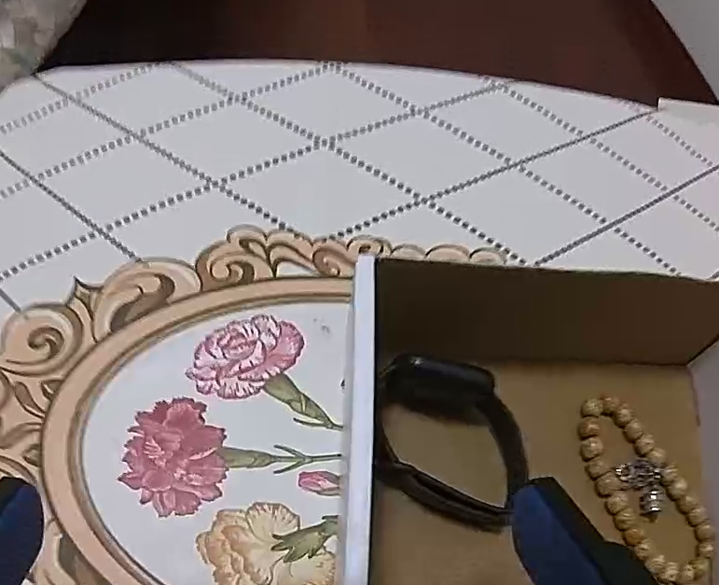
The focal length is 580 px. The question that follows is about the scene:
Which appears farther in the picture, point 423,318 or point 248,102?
point 248,102

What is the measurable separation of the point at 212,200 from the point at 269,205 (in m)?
0.030

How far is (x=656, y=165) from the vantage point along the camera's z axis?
0.327m

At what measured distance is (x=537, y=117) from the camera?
0.334m

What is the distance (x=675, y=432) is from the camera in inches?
9.29

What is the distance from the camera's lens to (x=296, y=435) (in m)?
0.224

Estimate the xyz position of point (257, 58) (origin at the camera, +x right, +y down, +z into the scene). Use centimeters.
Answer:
(-18.3, -45.1, 102.2)

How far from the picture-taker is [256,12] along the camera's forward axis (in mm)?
1105

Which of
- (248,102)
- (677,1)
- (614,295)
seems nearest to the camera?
(614,295)

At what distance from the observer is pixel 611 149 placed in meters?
0.328

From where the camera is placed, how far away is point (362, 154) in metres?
0.303

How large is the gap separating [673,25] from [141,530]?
1448 mm

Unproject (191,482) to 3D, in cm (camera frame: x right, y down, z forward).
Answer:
(-6.5, 7.5, 20.9)

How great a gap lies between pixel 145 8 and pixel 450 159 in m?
1.095

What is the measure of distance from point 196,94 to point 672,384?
0.306 metres

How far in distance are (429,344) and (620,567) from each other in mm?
151

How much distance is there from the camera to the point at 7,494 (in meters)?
0.085

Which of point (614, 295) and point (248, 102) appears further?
point (248, 102)

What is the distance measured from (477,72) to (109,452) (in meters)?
1.046

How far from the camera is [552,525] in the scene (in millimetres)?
95

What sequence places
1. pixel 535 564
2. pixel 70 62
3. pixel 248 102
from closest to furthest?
pixel 535 564 < pixel 248 102 < pixel 70 62

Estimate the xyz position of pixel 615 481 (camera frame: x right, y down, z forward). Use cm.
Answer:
(11.3, 7.9, 22.0)

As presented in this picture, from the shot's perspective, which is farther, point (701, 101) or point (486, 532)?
point (701, 101)
